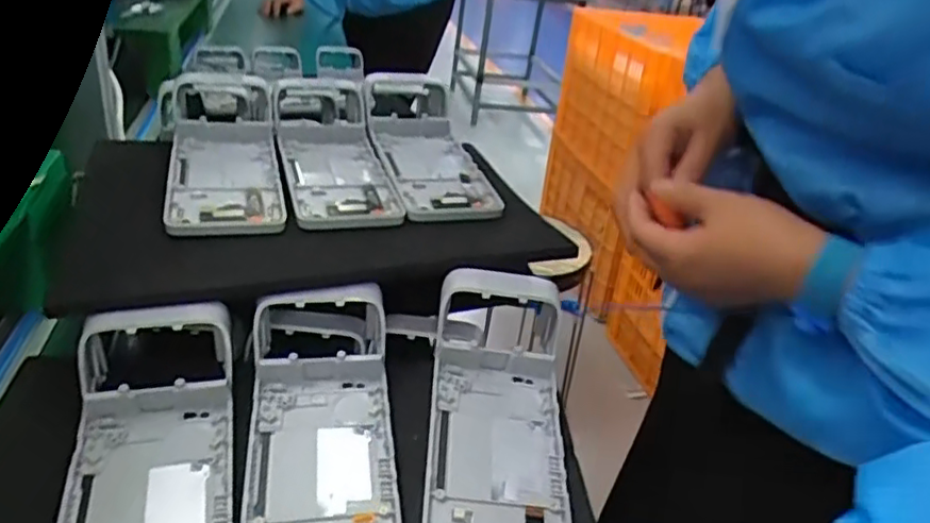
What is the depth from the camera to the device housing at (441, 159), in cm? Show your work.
Edge pixels: (386, 73), (461, 221)
Real size across the view ≈ 14.8 cm
Apparent size = √((461 - 386)² + (221 - 73)²) = 166 px
Focal length ≈ 670 px
Depth = focal length × real size / apparent size = 670 × 14.8 / 166 = 59.7 cm
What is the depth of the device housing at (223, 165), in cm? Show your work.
Edge pixels: (223, 73), (223, 235)
Real size across the view ≈ 13.6 cm
Apparent size = 235 - 73 = 162 px
Depth = focal length × real size / apparent size = 670 × 13.6 / 162 = 56.2 cm
